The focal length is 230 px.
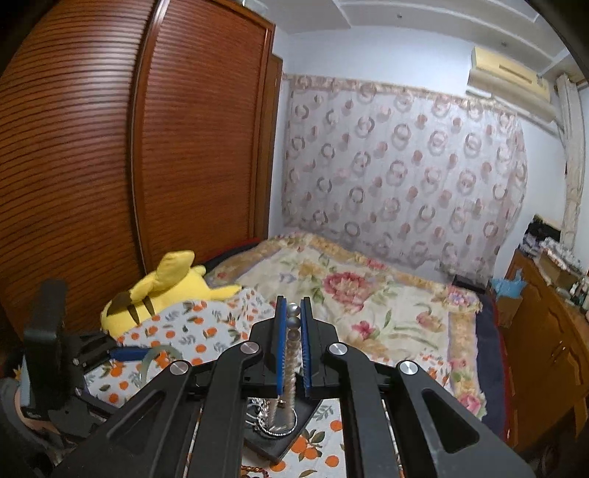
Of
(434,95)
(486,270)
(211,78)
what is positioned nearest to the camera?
(211,78)

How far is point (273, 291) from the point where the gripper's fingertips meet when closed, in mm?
877

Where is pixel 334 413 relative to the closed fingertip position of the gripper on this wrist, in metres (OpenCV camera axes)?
(0.063, 0.219, 0.150)

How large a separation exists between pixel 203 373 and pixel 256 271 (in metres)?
1.004

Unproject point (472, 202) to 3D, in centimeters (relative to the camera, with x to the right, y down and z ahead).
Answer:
(148.2, -37.6, 141.1)

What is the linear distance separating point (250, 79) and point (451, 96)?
5.207ft

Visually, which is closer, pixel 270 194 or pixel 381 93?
pixel 381 93

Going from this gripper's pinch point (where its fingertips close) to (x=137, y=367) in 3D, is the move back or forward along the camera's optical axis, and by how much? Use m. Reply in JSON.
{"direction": "forward", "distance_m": 0.161}

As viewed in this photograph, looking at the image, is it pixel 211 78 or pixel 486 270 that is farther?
pixel 486 270

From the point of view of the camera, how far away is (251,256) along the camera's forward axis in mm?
1168

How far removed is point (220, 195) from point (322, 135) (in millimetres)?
1292

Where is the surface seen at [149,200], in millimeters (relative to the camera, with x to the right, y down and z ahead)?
(-554, -184, 735)

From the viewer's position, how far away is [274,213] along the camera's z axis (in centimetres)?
242.3

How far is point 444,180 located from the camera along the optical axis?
1.502 metres

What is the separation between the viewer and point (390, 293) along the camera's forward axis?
106.4 centimetres

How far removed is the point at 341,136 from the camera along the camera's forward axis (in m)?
1.820

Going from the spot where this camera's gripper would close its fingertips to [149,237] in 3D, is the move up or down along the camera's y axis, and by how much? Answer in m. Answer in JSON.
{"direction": "up", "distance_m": 0.081}

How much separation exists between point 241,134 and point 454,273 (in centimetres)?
198.6

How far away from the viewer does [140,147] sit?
62.3 centimetres

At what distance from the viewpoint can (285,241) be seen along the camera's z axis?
137.5 centimetres

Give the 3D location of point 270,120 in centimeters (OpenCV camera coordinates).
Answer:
(-21.1, -121.0, 189.0)

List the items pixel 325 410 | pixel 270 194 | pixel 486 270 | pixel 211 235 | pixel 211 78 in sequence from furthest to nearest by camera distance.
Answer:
1. pixel 270 194
2. pixel 486 270
3. pixel 211 235
4. pixel 211 78
5. pixel 325 410

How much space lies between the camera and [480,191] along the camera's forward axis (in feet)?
4.393

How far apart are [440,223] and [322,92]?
1.586 m

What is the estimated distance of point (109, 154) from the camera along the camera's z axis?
21.70 inches

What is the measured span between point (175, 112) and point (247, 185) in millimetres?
616

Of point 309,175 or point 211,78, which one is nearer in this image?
point 211,78
